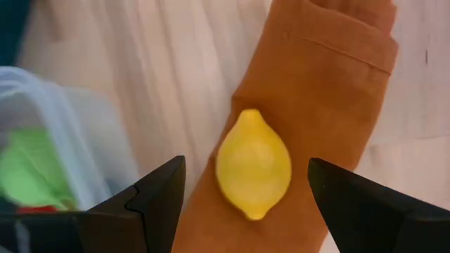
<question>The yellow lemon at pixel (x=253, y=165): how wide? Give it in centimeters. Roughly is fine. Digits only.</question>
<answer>5</answer>
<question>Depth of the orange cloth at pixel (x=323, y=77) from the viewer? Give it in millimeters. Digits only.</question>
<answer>115</answer>
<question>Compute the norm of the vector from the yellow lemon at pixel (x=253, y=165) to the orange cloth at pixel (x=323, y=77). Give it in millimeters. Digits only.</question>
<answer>58</answer>
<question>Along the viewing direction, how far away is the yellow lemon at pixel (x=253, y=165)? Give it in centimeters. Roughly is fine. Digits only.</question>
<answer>12</answer>
